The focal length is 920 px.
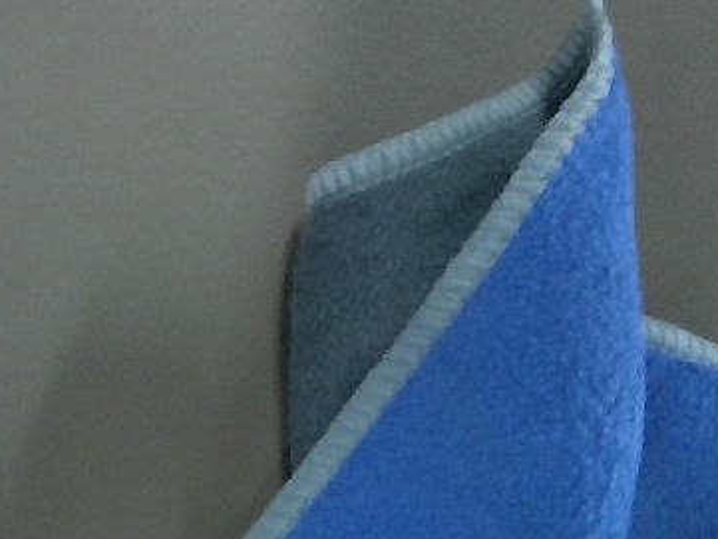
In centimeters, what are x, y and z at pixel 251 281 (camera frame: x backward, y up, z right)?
(-18.1, -0.2, -2.1)

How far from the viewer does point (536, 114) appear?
177 mm

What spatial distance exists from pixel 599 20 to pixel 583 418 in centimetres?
7.6

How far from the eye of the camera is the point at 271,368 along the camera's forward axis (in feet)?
0.600

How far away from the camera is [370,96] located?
182 millimetres

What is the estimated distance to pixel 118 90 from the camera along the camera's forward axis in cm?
17.6

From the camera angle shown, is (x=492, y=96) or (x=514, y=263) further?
(x=492, y=96)

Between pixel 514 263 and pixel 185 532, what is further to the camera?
pixel 185 532

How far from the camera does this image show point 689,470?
17.8 centimetres

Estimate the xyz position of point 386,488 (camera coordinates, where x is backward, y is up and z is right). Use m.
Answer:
(-0.169, -0.039, 0.005)

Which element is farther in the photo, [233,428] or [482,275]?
[233,428]

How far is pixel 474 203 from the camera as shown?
17.2 cm

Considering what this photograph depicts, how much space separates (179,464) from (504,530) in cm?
6.3

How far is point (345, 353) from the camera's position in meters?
0.177

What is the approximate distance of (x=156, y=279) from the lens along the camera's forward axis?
179 millimetres

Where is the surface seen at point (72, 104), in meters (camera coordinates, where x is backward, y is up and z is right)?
(-0.175, 0.032, -0.055)

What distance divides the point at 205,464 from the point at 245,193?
0.054 m

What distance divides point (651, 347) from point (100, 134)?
4.48 inches

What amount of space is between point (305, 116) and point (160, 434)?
2.70 inches

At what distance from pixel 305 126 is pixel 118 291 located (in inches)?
1.92

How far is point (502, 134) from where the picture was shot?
0.573 ft
